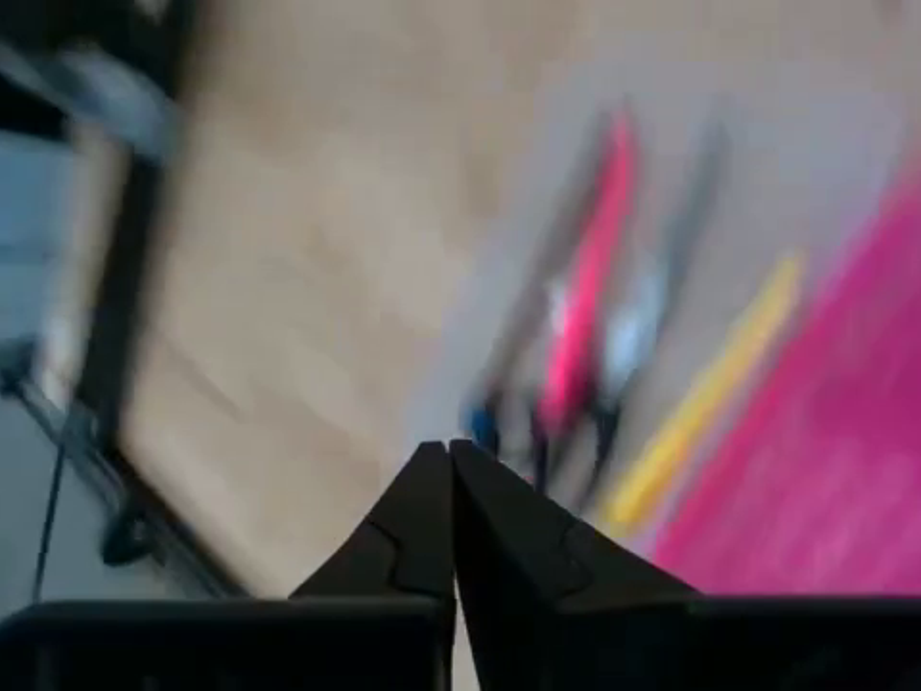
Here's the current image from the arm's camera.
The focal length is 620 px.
Question: When the pink tray at (837, 505) is moved to the yellow pencil at (637, 496), does it go right or left in the photo?
A) right B) left
Answer: B) left

Question: To avoid the yellow pencil at (637, 496), does the gripper need to move down or up in the image?
A) up B) down
Answer: A) up

